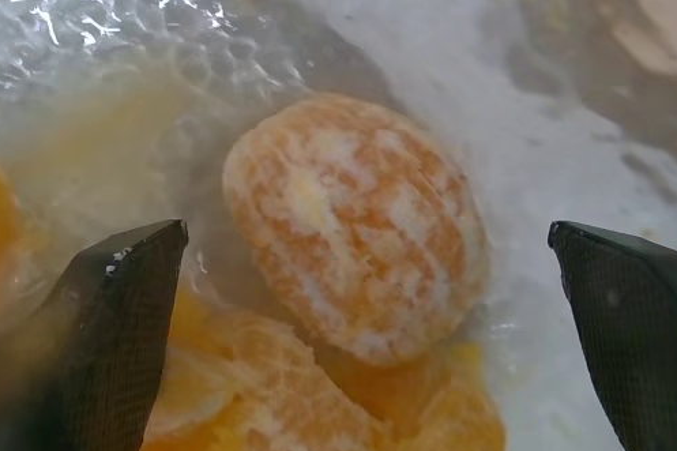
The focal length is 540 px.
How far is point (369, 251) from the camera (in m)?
0.097
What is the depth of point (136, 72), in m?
0.114
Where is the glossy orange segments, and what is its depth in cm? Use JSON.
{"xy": [354, 225], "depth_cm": 9.7}
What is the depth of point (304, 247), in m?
0.097
